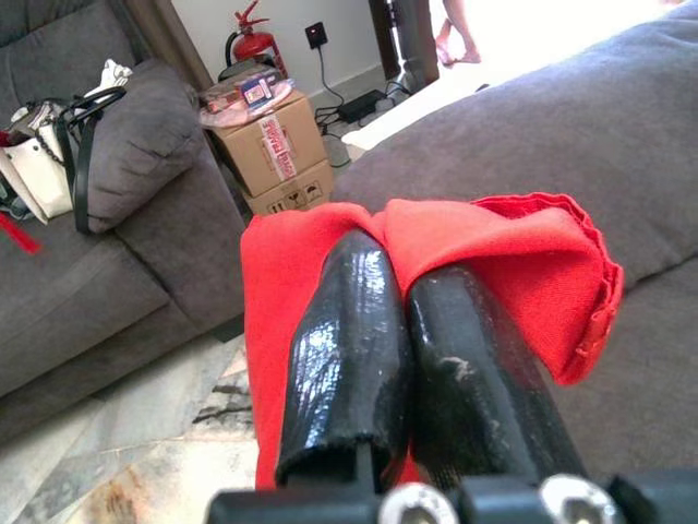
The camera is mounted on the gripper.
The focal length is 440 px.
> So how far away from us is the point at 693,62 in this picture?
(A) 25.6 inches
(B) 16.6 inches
(B)
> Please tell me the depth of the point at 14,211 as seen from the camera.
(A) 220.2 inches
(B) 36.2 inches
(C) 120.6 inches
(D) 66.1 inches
(B)
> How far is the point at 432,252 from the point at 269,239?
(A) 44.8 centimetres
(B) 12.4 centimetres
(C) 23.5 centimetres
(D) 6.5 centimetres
(D)
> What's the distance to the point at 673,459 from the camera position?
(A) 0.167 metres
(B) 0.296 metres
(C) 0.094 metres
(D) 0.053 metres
(B)
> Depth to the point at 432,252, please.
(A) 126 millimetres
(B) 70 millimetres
(B)
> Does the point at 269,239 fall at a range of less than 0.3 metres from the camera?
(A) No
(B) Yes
(B)
